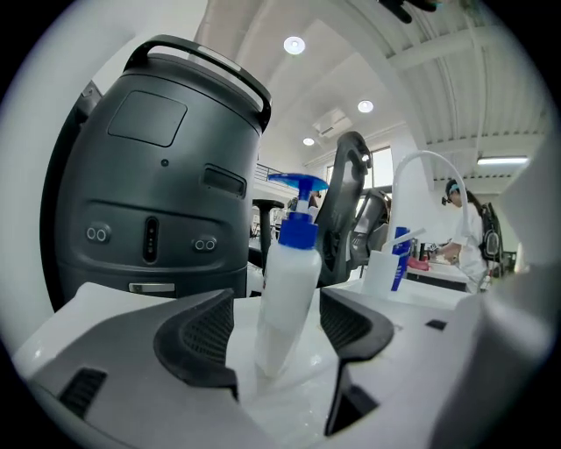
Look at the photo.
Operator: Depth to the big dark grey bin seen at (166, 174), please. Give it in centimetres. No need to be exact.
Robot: Close to 21cm.
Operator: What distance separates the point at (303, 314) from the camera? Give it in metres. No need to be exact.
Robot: It's roughly 0.08m from the lens.
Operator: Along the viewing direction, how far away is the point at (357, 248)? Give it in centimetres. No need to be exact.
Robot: Looks like 105cm.
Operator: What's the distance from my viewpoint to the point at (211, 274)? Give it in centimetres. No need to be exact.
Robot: The camera is 30cm from the point at (211, 274).
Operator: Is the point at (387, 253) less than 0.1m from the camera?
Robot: no
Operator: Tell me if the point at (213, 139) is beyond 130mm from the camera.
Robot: yes
